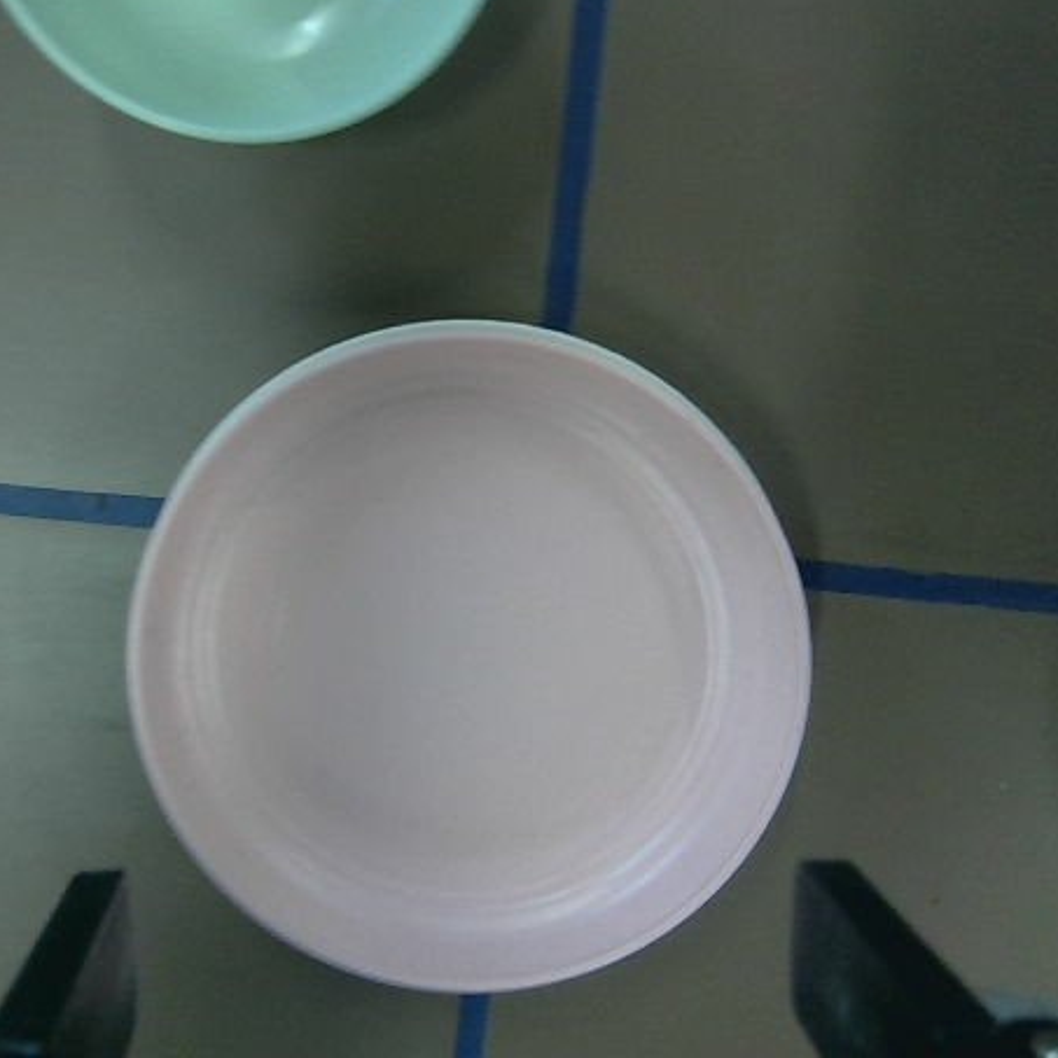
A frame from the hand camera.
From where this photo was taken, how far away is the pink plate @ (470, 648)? 0.350 metres
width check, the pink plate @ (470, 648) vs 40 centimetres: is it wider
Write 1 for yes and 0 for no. 0
